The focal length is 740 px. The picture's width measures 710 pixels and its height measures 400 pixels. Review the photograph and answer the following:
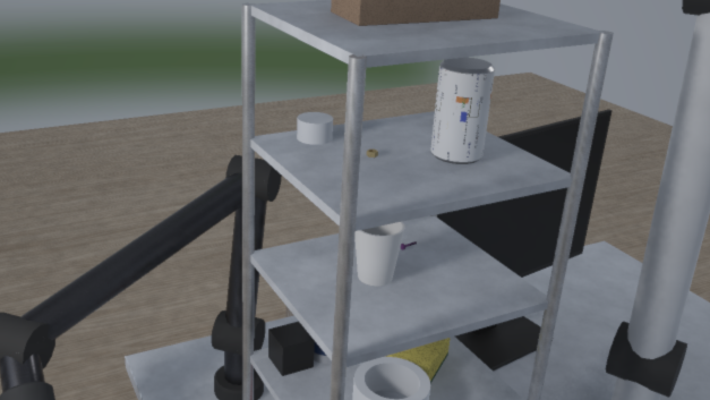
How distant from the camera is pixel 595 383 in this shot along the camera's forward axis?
1.44 m

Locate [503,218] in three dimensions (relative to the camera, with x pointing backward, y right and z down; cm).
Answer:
(-142.0, 27.7, 3.3)

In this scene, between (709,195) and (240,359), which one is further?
(240,359)

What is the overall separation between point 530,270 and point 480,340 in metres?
0.18

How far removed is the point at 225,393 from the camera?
1290mm

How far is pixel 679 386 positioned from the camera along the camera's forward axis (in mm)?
1448

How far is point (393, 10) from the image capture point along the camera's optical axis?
2.734 feet

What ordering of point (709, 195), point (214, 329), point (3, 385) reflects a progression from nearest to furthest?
point (3, 385) → point (709, 195) → point (214, 329)

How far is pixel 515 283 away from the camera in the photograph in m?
1.03

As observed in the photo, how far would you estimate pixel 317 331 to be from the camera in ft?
2.95

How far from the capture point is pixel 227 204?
1164 mm

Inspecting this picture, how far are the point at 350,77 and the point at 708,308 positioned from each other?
131.8cm

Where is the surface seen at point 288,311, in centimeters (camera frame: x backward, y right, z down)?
(-284.2, -25.7, 42.5)

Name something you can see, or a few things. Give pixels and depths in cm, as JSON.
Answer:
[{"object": "cylinder", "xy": [315, 128], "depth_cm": 96.6}, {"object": "cup", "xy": [378, 253], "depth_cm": 97.4}]

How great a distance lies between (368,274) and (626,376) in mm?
488

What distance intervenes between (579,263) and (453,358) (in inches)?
31.46

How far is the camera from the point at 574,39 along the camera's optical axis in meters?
0.83
